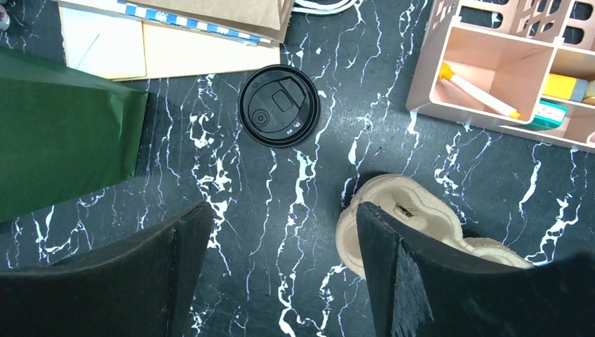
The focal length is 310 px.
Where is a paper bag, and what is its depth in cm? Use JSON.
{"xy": [257, 17], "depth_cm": 28.7}
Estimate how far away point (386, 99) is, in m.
0.339
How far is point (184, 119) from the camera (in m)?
0.368
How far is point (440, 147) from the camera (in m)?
0.339
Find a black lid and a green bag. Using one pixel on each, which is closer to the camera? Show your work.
Black lid: at (279, 102), depth: about 31.8 cm
Green bag: at (73, 114), depth: about 25.9 cm
Depths: 25.9 < 31.8
Closer to the camera: green bag
